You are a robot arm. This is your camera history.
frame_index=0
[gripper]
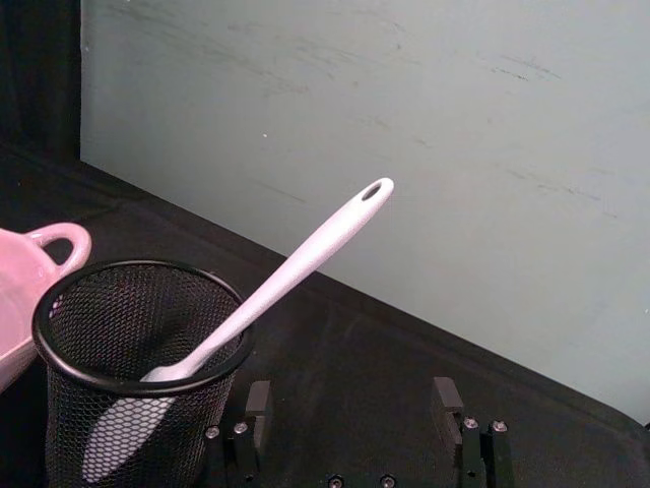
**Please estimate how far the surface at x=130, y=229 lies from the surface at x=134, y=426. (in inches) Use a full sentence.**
The estimated distance from the surface at x=134, y=426 to the surface at x=130, y=229 is 11.5 in.

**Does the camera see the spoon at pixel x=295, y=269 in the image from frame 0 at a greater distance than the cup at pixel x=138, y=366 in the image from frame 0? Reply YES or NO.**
NO

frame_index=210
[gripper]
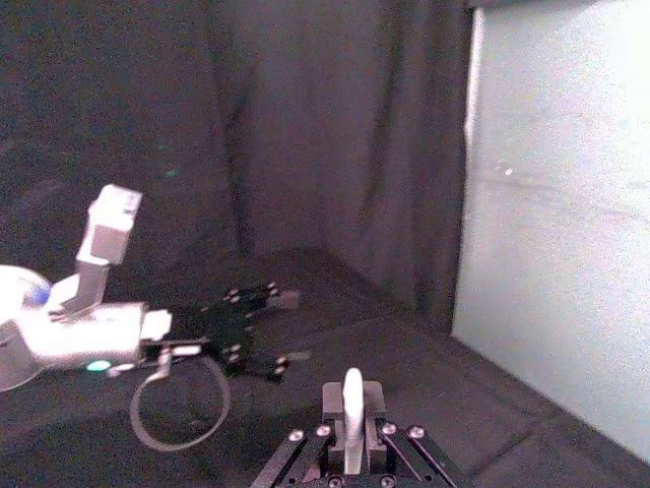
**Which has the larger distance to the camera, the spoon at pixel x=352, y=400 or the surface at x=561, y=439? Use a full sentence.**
Between the spoon at pixel x=352, y=400 and the surface at x=561, y=439, the one lying at greater depth is the surface at x=561, y=439.

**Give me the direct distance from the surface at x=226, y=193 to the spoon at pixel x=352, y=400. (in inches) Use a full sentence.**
Taking depth into account, the surface at x=226, y=193 and the spoon at pixel x=352, y=400 are 28.7 in apart.

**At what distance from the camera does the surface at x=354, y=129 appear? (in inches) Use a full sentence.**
Seen from the camera, the surface at x=354, y=129 lies at a depth of 33.0 in.

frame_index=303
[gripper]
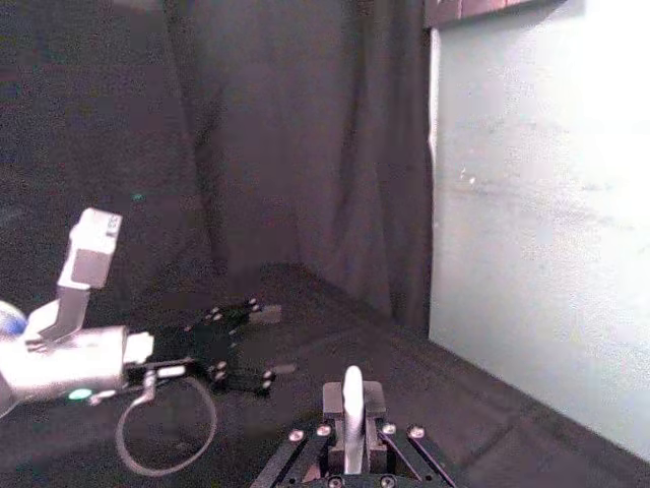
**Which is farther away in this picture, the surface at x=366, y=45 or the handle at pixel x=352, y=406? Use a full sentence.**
Comparing the surface at x=366, y=45 with the handle at pixel x=352, y=406, the object at greater depth is the surface at x=366, y=45.

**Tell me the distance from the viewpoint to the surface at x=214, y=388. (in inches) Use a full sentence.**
Measured from the camera, the surface at x=214, y=388 is 14.6 in away.

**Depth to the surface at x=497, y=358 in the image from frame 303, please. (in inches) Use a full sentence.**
Measured from the camera, the surface at x=497, y=358 in the image from frame 303 is 34.2 in away.

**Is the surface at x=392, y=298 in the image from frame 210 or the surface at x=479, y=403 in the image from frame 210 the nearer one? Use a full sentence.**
Of the surface at x=479, y=403 in the image from frame 210 and the surface at x=392, y=298 in the image from frame 210, the one nearer the lens is the surface at x=479, y=403 in the image from frame 210.

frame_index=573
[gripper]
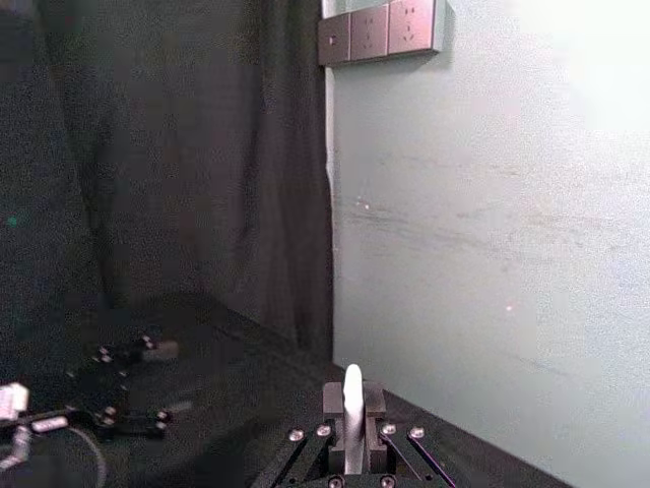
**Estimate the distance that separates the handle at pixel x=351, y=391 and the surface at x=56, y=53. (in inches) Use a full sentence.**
The estimated distance from the surface at x=56, y=53 to the handle at pixel x=351, y=391 is 30.3 in.

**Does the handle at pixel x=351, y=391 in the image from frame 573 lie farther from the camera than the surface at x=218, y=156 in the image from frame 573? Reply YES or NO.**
NO

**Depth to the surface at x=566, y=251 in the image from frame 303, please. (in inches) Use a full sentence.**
The distance from the camera to the surface at x=566, y=251 in the image from frame 303 is 27.5 in.

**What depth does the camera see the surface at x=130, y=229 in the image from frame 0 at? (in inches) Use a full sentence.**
The surface at x=130, y=229 in the image from frame 0 lies at roughly 15.9 in from the camera.

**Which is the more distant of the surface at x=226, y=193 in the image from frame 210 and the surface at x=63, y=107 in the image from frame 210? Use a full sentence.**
Measured from the camera, the farther of the surface at x=226, y=193 in the image from frame 210 and the surface at x=63, y=107 in the image from frame 210 is the surface at x=226, y=193 in the image from frame 210.

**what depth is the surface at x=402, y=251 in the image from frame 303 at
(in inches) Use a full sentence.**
Relative to the camera, the surface at x=402, y=251 in the image from frame 303 sits at a depth of 36.9 in.

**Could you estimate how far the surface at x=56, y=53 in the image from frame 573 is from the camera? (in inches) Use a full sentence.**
The depth of the surface at x=56, y=53 in the image from frame 573 is 25.6 in.

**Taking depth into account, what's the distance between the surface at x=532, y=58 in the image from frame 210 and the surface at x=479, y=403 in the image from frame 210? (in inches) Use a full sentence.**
The straight-line distance between the surface at x=532, y=58 in the image from frame 210 and the surface at x=479, y=403 in the image from frame 210 is 23.5 in.

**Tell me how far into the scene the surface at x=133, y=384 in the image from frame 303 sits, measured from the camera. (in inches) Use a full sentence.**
Relative to the camera, the surface at x=133, y=384 in the image from frame 303 sits at a depth of 14.9 in.

